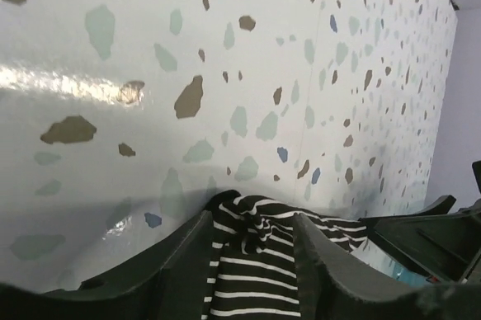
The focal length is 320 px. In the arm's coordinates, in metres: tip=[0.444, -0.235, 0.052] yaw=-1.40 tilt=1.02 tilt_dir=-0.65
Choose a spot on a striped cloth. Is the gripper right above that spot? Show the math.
Striped cloth: pixel (252, 315)
Spot straight below the gripper: (191, 197)
Error right in the picture: about 0.038 m
Error up in the picture: about -0.093 m
Picture right, in the arm's axes = (cos(yaw), sin(yaw)) = (cos(-1.40), sin(-1.40)) = (0.170, -0.985)
Picture up, in the arm's axes = (-sin(yaw), cos(yaw)) = (0.985, 0.170)
Move = error right * picture right + error up * picture up = 0.038 * (0.170, -0.985) + (-0.093) * (0.985, 0.170) = (-0.085, -0.053) m
Target = tip + move = (0.444, -0.235) + (-0.085, -0.053) = (0.359, -0.288) m
Distance to move = sqrt((-0.085)^2 + (-0.053)^2) = 0.100 m
Lined up (within 0.02 m)? 0.100 >= 0.02, so no
